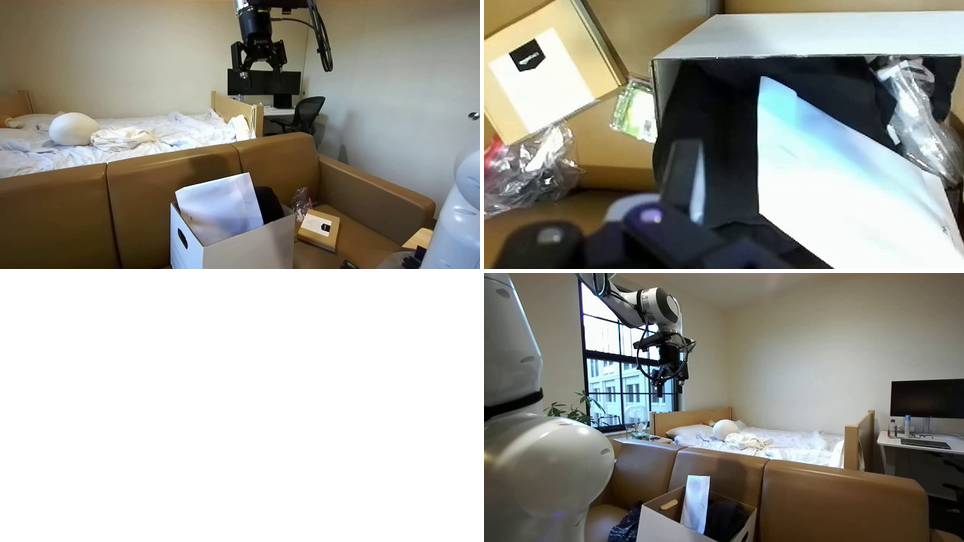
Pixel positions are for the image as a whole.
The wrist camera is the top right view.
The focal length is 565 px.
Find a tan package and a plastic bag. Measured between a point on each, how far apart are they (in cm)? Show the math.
Tan package: at (539, 68), depth ~ 89.4 cm
Plastic bag: at (519, 176), depth ~ 97.1 cm
Gap across the image ~ 19.2 cm
Depth gap = 97.1 - 89.4 = 7.7 cm
Straight-line distance = sqrt(gap across the image**2 + depth gap**2) = sqrt(19.2**2 + 7.7**2) = 20.7 cm
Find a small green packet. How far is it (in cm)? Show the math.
Pixel: (635, 110)
Edges: (631, 136), (647, 80)
Span in pixels = sqrt((647 - 631)**2 + (136 - 80)**2) = 58 px
True span ~ 9.6 cm
Distance from the camera = focal length * true span / span in pixels = 565 * 9.6 / 58 = 93.5 cm
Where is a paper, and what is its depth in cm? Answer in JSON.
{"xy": [844, 191], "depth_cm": 60.1}
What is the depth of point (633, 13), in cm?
89.9
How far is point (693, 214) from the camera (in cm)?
13.0
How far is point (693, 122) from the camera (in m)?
0.66
